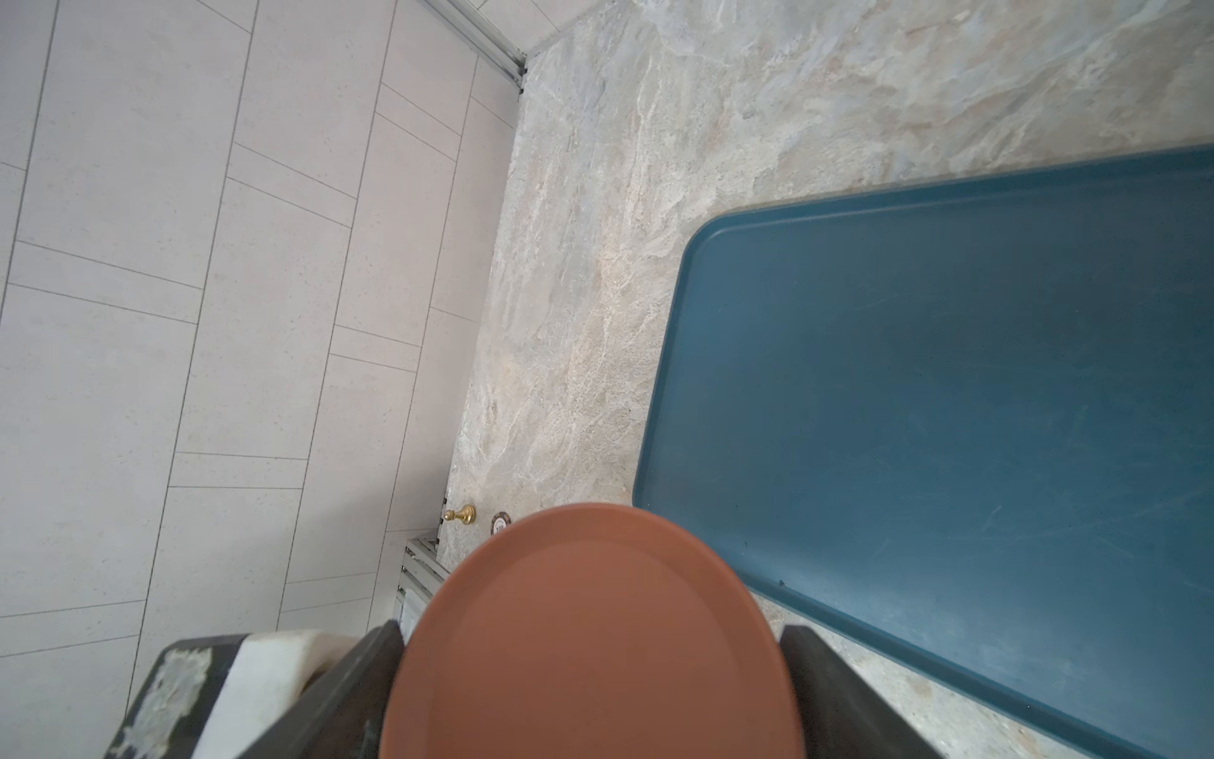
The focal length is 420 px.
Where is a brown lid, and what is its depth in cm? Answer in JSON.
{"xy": [592, 641], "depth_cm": 8.2}
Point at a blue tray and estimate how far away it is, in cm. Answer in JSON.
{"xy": [929, 431], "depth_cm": 25.8}
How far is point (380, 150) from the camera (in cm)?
57.2
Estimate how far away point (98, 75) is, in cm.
40.6
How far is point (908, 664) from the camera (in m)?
0.253
